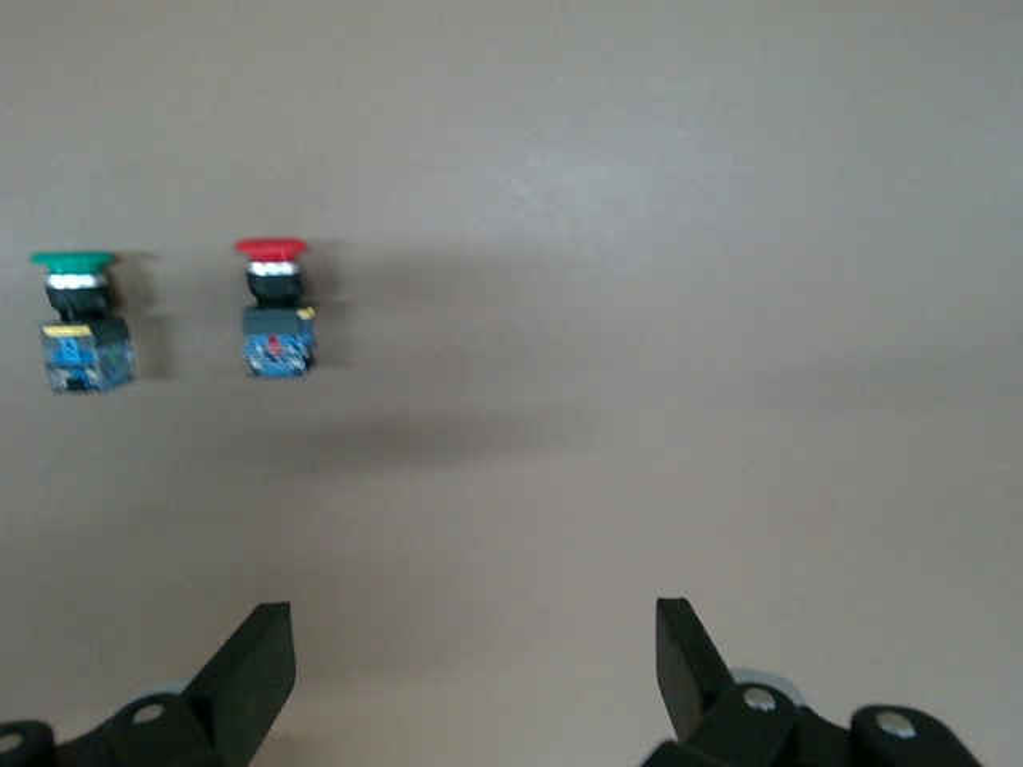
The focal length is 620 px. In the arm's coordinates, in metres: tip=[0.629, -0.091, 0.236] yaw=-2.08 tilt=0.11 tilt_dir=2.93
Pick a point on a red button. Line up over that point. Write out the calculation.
Red button: pixel (277, 312)
Where the gripper would land: (481, 396)
Error right in the image ≈ -0.114 m
Error up in the image ≈ 0.059 m
Image right, in the arm's axes = (cos(yaw), sin(yaw)) = (cos(-2.08), sin(-2.08)) = (-0.487, -0.873)
Image up, in the arm's axes = (-sin(yaw), cos(yaw)) = (0.873, -0.487)
Move = error right · image right + error up · image up = -0.114 · (-0.487, -0.873) + 0.059 · (0.873, -0.487) = (0.107, 0.071) m
New position = tip + move = (0.629, -0.091) + (0.107, 0.071) = (0.736, -0.020) m
Length of the move = √(0.107² + 0.071²) = 0.128 m
Lined up before the move (within 0.02 m)? 0.128 ≥ 0.02, so no
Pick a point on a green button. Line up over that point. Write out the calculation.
Green button: pixel (77, 320)
Where the gripper would land: (481, 396)
Error right in the image ≈ -0.225 m
Error up in the image ≈ 0.058 m
Image right, in the arm's axes = (cos(yaw), sin(yaw)) = (cos(-2.08), sin(-2.08)) = (-0.487, -0.873)
Image up, in the arm's axes = (-sin(yaw), cos(yaw)) = (0.873, -0.487)
Move = error right · image right + error up · image up = -0.225 · (-0.487, -0.873) + 0.058 · (0.873, -0.487) = (0.160, 0.168) m
New position = tip + move = (0.629, -0.091) + (0.160, 0.168) = (0.789, 0.077) m
Length of the move = √(0.160² + 0.168²) = 0.232 m
Lined up before the move (within 0.02 m)? 0.232 ≥ 0.02, so no
